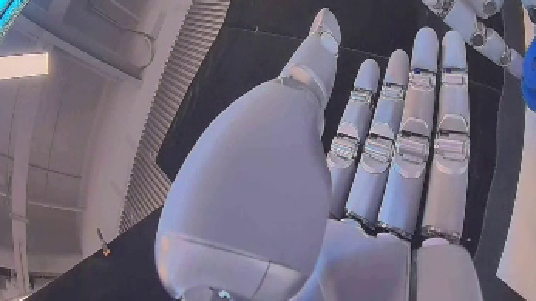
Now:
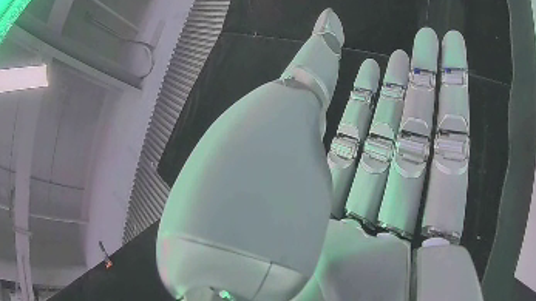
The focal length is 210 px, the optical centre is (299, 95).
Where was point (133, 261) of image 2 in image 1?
[130, 250]
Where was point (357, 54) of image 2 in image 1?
[355, 54]
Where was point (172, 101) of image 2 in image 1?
[172, 92]
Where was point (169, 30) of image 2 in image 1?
[170, 21]
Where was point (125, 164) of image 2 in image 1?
[124, 153]
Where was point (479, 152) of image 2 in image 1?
[473, 155]
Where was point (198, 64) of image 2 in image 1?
[198, 56]
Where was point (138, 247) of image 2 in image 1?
[135, 237]
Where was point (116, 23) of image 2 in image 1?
[117, 13]
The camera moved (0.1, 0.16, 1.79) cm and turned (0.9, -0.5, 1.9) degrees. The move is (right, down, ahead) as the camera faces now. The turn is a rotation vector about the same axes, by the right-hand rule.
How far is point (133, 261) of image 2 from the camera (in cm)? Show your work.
Same point in image 1: (130, 250)
Lens distortion: too large to triangulate
Depth ≈ 51.5 cm
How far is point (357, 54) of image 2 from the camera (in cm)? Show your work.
Same point in image 1: (355, 54)
Lens distortion: too large to triangulate
Depth ≈ 75.2 cm
